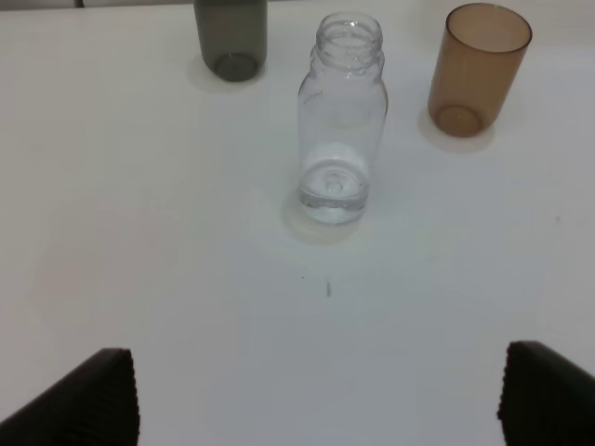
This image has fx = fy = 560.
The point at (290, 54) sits 57.6 cm from the camera.
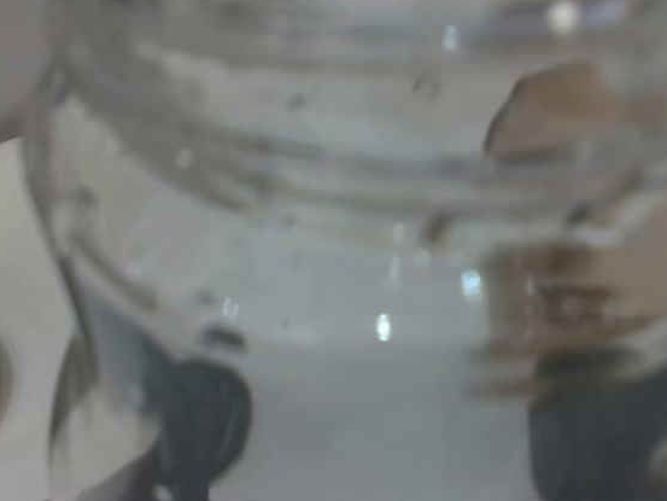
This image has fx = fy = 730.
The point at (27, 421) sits 21.4 cm from the camera.
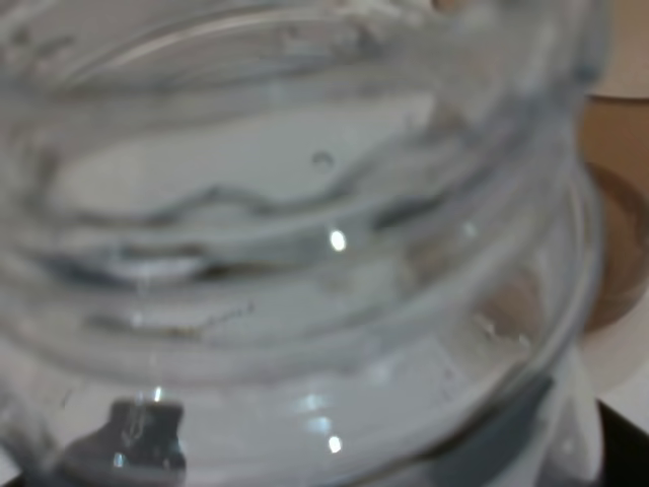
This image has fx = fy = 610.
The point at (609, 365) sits 16.1 cm from the camera.
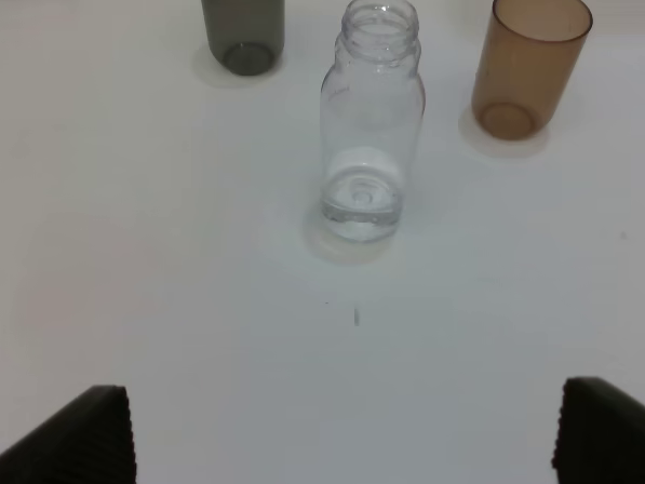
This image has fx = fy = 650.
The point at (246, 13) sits 49.3 cm from the camera.
